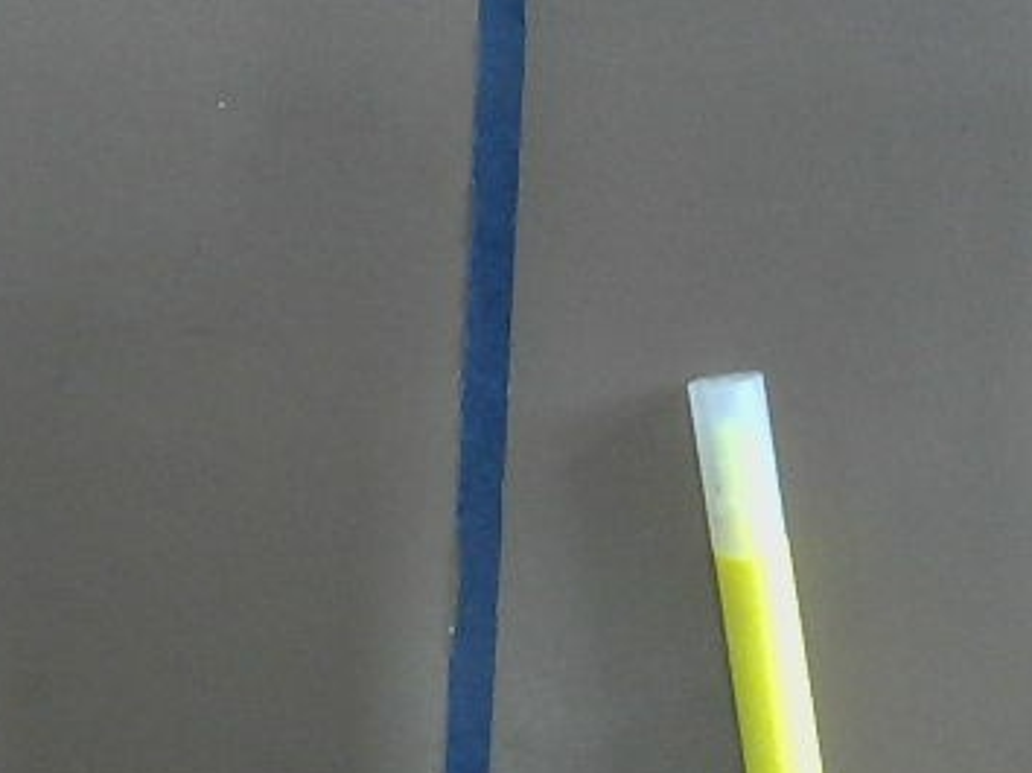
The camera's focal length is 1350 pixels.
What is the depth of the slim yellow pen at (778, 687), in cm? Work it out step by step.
Actual size ≈ 1.6 cm
Edges: (735, 694), (810, 683)
Size in pixels = sqrt((810 - 735)^2 + (694 - 683)^2) = 76 px
Depth = focal length * actual size / size in pixels = 1350 * 1.6 / 76 = 28.4 cm
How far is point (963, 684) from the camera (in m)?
0.28
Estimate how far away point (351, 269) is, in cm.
28.7
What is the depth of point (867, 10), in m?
0.28
